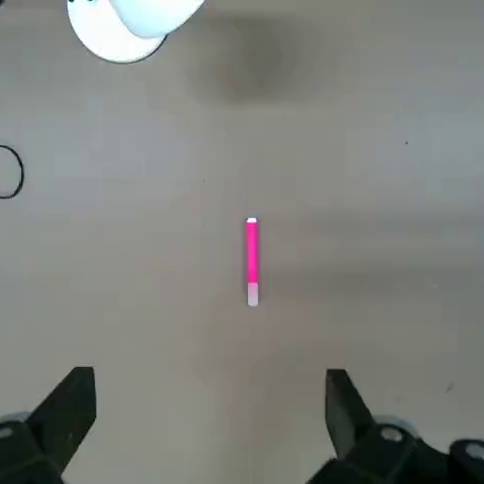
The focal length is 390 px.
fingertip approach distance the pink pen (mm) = 429
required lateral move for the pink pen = right
